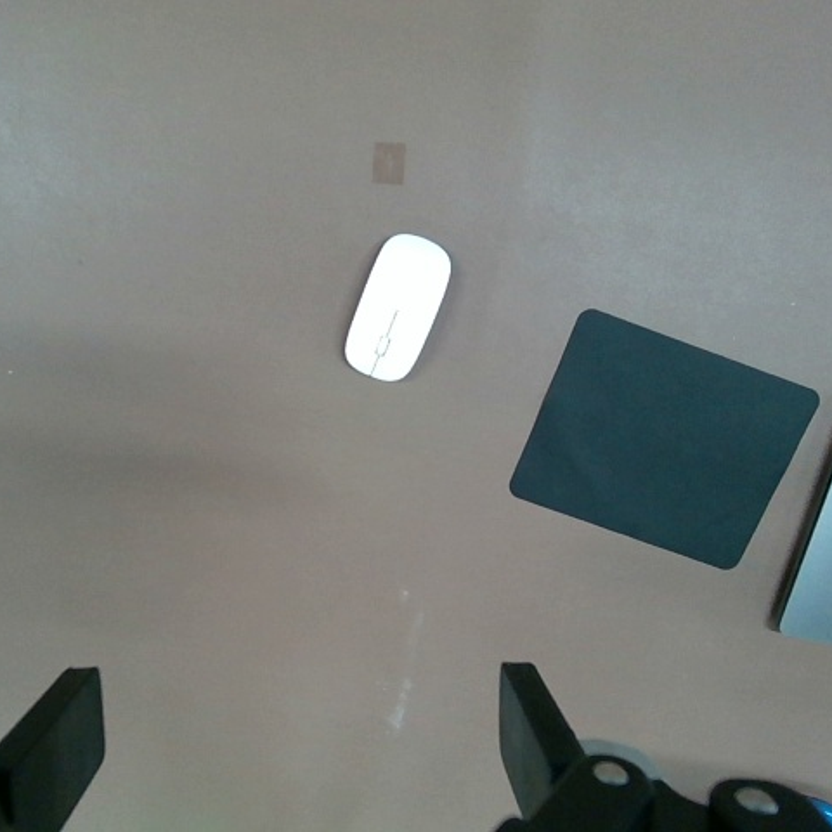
(1) Whether the white oval mouse is to the gripper's right.
Solution: yes
(2) Let me know the depth of the white oval mouse. Reply in plain English.
Solution: Close to 51.6 cm.
